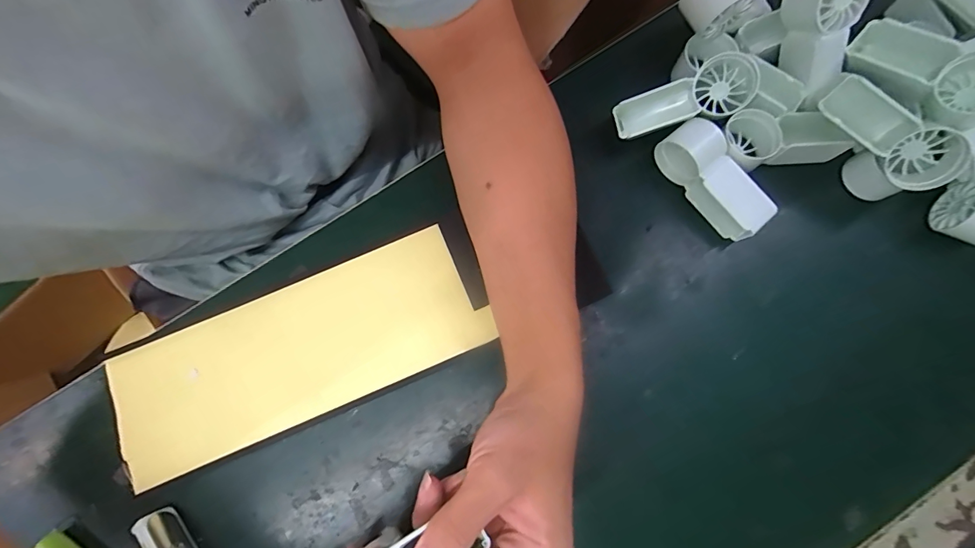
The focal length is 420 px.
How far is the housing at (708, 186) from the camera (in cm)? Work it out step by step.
Edges: (674, 130), (757, 232)
Actual span ≈ 10.0 cm
Apparent span = √((757 - 674)² + (232 - 130)²) = 132 px
Depth = focal length · actual span / apparent span = 420 · 10.0 / 132 = 31.8 cm
